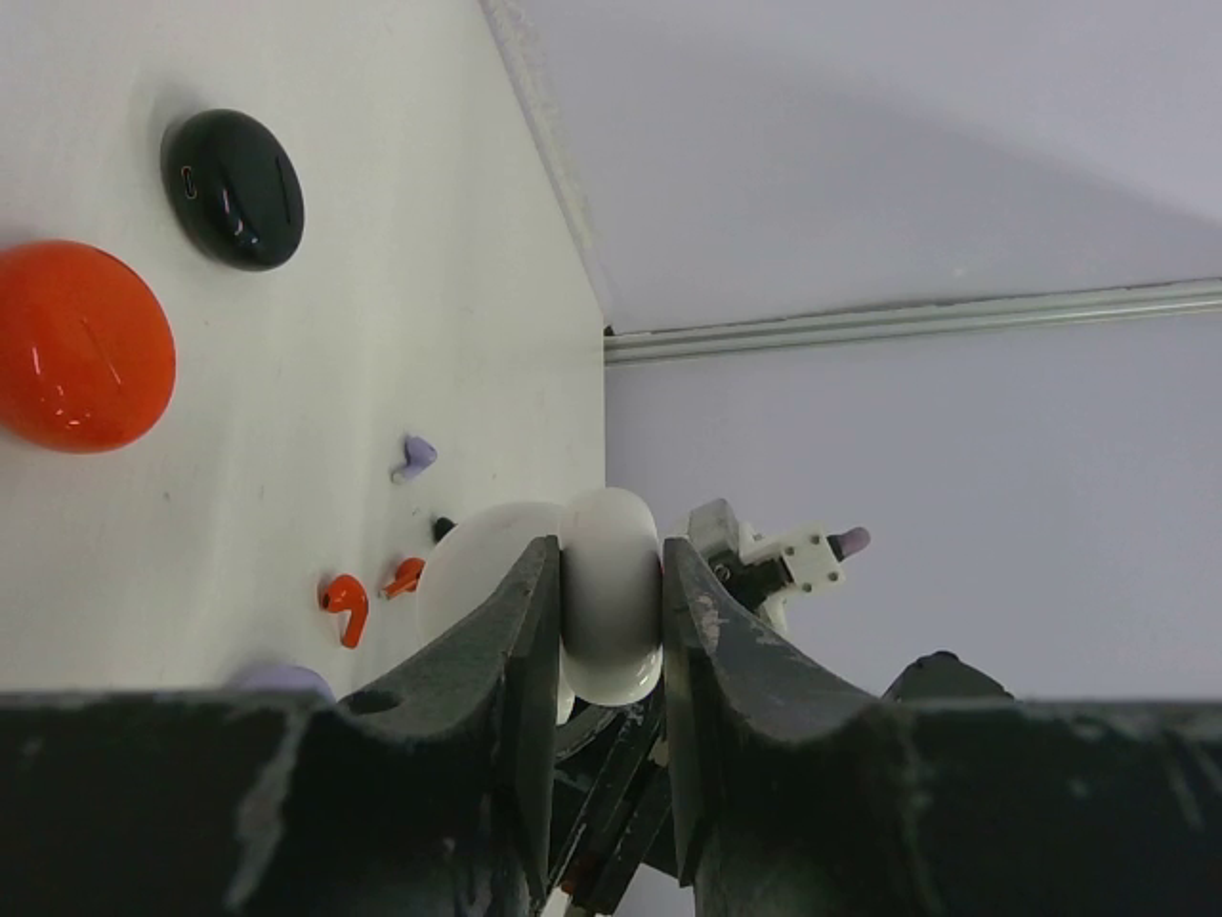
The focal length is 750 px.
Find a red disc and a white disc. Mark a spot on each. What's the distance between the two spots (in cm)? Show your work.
Red disc: at (86, 342), depth ~ 16.4 cm
White disc: at (608, 533), depth ~ 13.8 cm
Gap in the image plane ~ 12.4 cm
Depth gap = 16.4 - 13.8 = 2.6 cm
Straight-line distance = sqrt(gap in the image plane**2 + depth gap**2) = sqrt(12.4**2 + 2.6**2) = 12.7 cm
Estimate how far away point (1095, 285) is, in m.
0.91
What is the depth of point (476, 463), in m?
0.47
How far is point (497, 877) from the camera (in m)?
0.07
